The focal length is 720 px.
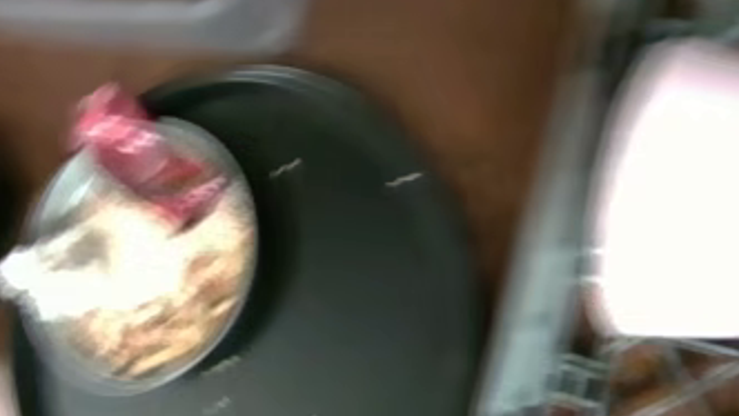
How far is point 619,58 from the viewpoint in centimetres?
36.0

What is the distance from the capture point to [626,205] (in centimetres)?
23.7

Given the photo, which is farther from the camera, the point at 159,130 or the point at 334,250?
the point at 159,130

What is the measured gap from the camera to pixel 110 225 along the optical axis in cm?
52.6

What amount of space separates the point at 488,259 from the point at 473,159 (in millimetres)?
64

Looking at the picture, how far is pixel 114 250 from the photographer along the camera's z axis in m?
0.520

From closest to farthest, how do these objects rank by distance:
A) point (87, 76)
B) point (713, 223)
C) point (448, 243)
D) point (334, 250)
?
point (713, 223), point (448, 243), point (334, 250), point (87, 76)

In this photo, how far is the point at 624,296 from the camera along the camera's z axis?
253 mm

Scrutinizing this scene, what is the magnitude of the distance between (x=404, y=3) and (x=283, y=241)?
0.178 meters

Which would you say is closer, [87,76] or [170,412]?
[170,412]

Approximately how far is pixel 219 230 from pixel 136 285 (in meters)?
0.075

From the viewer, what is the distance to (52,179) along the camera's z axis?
1.905 ft

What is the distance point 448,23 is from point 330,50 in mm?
84

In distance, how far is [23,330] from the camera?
547 millimetres

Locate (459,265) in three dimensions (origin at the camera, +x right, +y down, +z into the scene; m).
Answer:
(0.055, 0.035, 0.434)

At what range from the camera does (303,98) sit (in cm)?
49.9

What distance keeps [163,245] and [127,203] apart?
45 millimetres

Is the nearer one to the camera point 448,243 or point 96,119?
point 448,243

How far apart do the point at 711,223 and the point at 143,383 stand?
392 mm

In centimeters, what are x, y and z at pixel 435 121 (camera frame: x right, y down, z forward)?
(4.2, -5.5, 46.5)

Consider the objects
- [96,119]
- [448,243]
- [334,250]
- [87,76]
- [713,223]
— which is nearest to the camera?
[713,223]

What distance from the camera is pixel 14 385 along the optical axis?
533 mm

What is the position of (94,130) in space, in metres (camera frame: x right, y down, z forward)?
(-0.192, -0.054, 0.513)
